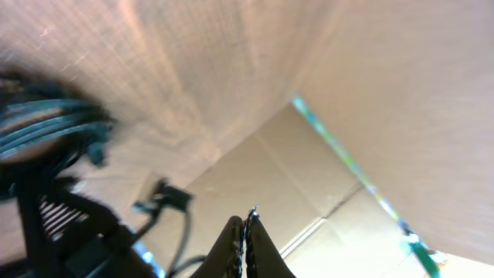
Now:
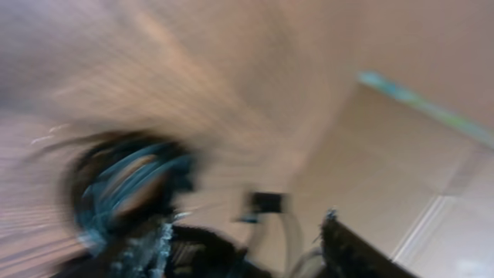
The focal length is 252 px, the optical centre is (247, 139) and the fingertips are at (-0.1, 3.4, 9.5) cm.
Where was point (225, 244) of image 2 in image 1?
[112, 221]
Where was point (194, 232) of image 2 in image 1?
[85, 202]
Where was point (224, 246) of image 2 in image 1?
[110, 223]
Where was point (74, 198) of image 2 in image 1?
out of view
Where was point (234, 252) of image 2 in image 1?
[118, 232]
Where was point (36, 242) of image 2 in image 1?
out of view
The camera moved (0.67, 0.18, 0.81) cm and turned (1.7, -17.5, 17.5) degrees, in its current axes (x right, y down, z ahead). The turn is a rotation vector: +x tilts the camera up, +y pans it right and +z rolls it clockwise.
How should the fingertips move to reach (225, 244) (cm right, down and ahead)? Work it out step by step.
Same point in image 1: (112, 221)
Lens distortion: small
Without the rotation = (112, 221) rotated by (-1.7, 17.5, -17.5) degrees = (226, 244)
Parallax in x = 226 - 225 = 1 px, too small to triangulate
Depth ≈ 22.6 cm
Right of the camera = (x - centre x) × depth / focal length = (225 - 247) × 22.6 / 252 = -2.0 cm
Down from the camera = (y - centre y) × depth / focal length = (244 - 139) × 22.6 / 252 = 9.4 cm
Offset = (right, down, depth) - fingertips = (-2.0, 9.4, 22.6) - (-0.1, 3.4, 9.5) = (-1.9, 6.0, 13.1) cm
Is that point where the fingertips would close? no
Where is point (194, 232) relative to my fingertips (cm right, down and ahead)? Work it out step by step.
Same point in image 1: (85, 202)
Lens distortion: small, but the shift is too small to rely on once the turn is undone
Depth ≈ 23.0 cm
Right of the camera = (x - centre x) × depth / focal length = (194 - 247) × 23.0 / 252 = -4.8 cm
Down from the camera = (y - centre y) × depth / focal length = (232 - 139) × 23.0 / 252 = 8.5 cm
Offset = (right, down, depth) - fingertips = (-4.8, 8.5, 23.0) - (-0.1, 3.4, 9.5) = (-4.7, 5.1, 13.5) cm
Is that point where the fingertips would close? no
